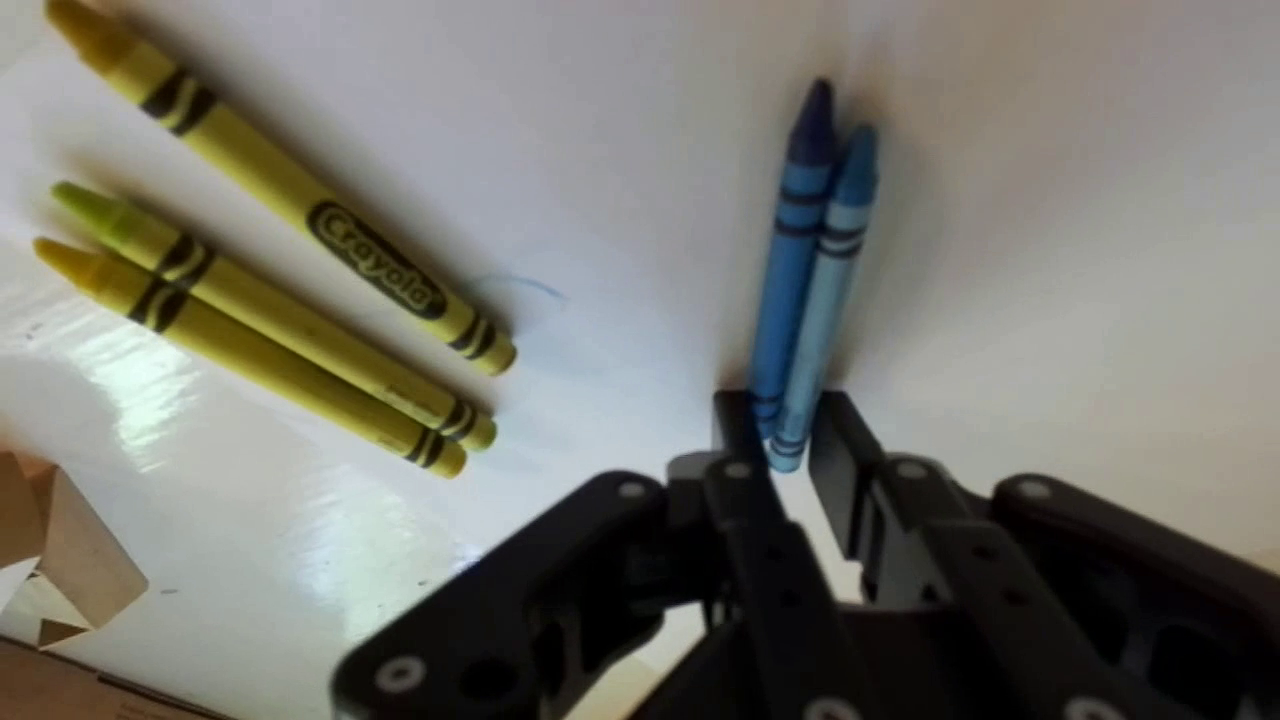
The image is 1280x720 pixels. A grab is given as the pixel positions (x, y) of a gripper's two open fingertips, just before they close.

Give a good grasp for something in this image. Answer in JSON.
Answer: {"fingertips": [[701, 276], [896, 274]]}

